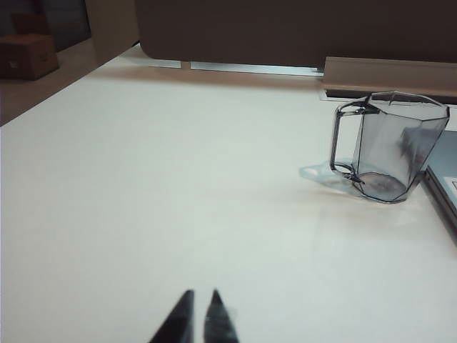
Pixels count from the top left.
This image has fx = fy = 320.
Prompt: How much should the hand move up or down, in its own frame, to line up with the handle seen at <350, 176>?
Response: down: 11.0 cm

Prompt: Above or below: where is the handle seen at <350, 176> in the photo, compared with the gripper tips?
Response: above

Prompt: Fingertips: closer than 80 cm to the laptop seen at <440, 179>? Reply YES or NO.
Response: YES

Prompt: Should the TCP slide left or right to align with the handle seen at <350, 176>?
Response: right

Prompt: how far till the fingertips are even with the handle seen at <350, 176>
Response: approx. 26.7 cm

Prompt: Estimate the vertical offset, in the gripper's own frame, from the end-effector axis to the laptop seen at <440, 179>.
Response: down: 10.2 cm

